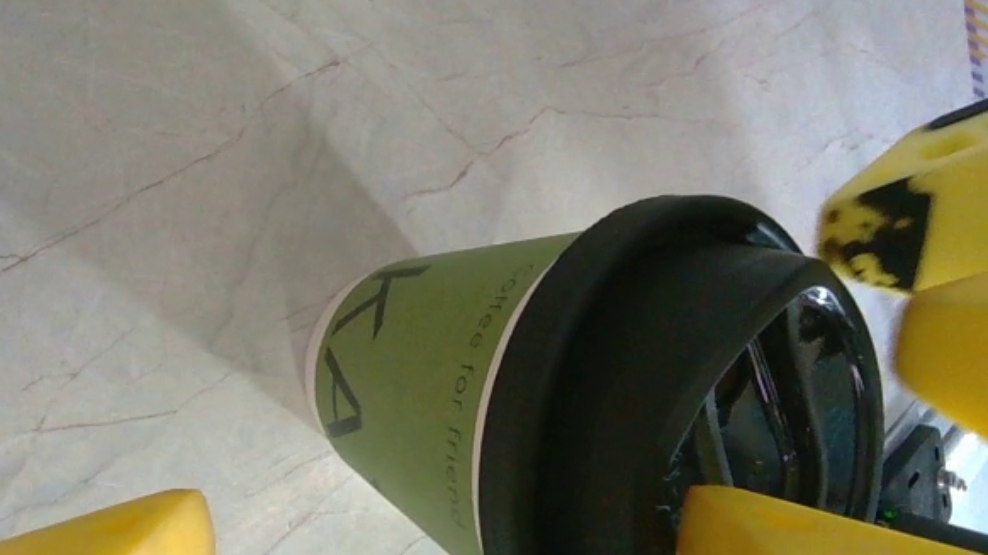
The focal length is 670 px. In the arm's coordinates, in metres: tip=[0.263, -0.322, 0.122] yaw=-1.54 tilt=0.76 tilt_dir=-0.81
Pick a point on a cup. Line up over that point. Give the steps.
Cup: at (415, 391)
Spot straight below the gripper: (218, 416)
Offset right in the picture ≈ 0.013 m
Offset up in the picture ≈ 0.015 m
Picture right, in the arm's axes = (cos(yaw), sin(yaw)) = (cos(-1.54), sin(-1.54)) = (0.031, -1.000)
Picture up, in the arm's axes = (-sin(yaw), cos(yaw)) = (1.000, 0.031)
Move = offset right × picture right + offset up × picture up = 0.013 × (0.031, -1.000) + 0.015 × (1.000, 0.031) = (0.015, -0.013) m
New position = tip + move = (0.263, -0.322) + (0.015, -0.013) = (0.278, -0.335) m
Length of the move = √(0.015² + (-0.013)²) = 0.01985 m
Lined up before moving (within 0.02 m)? 0.01985 < 0.02, so yes
